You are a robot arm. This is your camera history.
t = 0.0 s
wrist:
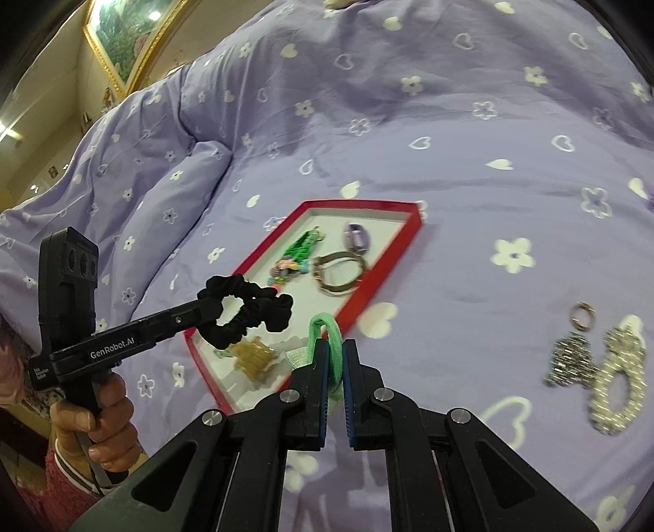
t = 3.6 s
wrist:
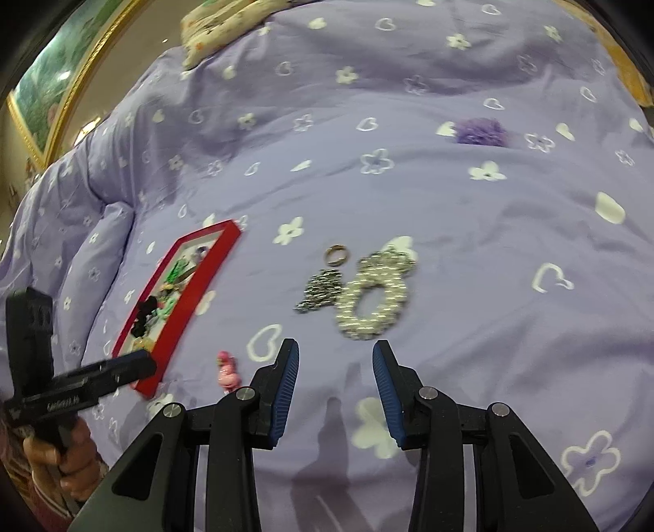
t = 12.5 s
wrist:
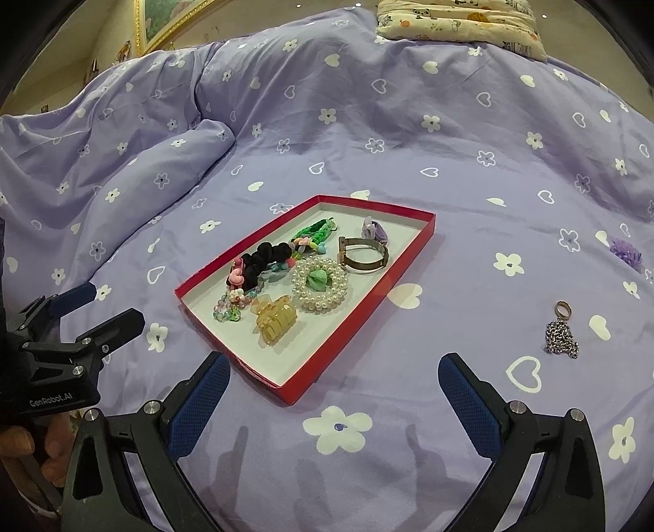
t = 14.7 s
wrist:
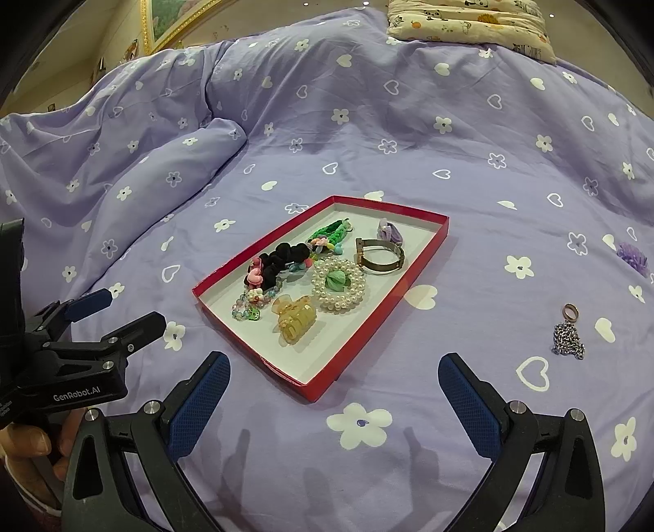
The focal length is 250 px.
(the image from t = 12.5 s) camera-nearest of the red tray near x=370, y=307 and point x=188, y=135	red tray near x=370, y=307
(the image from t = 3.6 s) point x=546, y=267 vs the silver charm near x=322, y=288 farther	silver charm near x=322, y=288
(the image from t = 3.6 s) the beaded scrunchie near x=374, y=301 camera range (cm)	19.6
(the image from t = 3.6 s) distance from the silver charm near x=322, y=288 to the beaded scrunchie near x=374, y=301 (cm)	5.3
